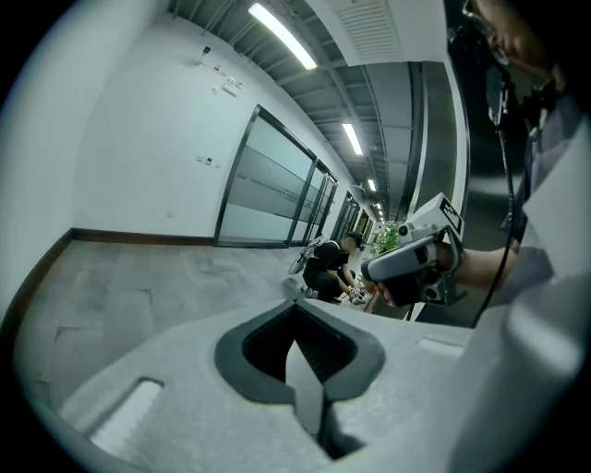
<question>Estimate how far pixel column 276, row 145 lies from pixel column 199, row 272 in the physical scene.
(1) 2.54 meters (2) 3.61 meters</question>
<answer>1</answer>
<question>Which is closest to the camera between pixel column 320, row 208 and pixel column 199, row 272?
(1) pixel column 199, row 272 (2) pixel column 320, row 208</question>
<answer>1</answer>
<question>Pixel column 379, row 148 closer than pixel column 327, row 193?
(1) Yes (2) No</question>
<answer>1</answer>
<question>From where the camera stands, is pixel column 276, row 145 or pixel column 365, row 224 closer?
(1) pixel column 365, row 224 (2) pixel column 276, row 145</question>
<answer>2</answer>
